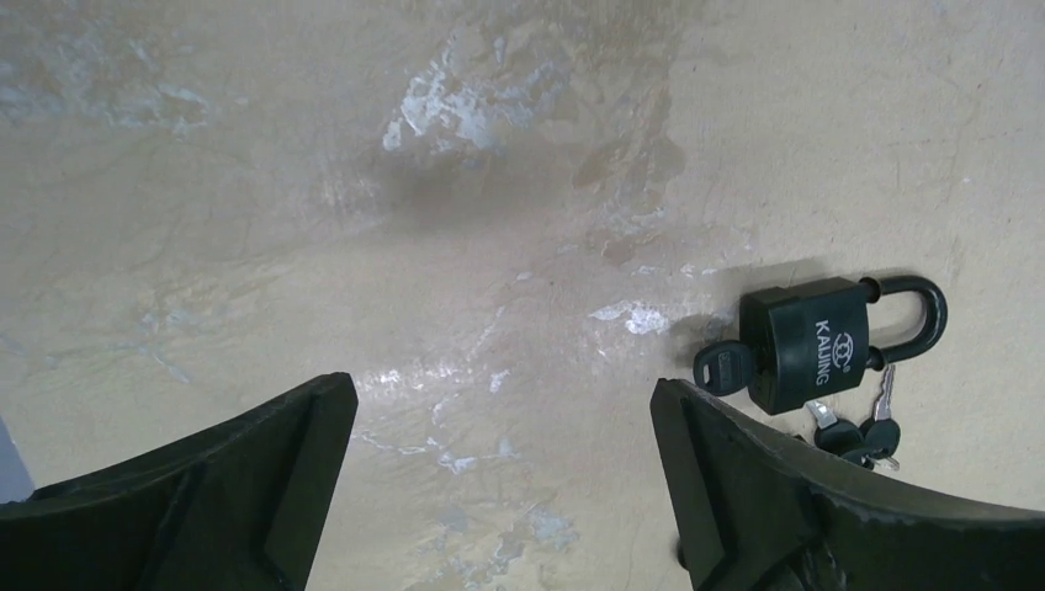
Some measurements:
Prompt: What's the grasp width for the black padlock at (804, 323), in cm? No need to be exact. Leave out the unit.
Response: 5

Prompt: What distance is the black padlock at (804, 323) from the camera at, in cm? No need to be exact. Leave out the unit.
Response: 23

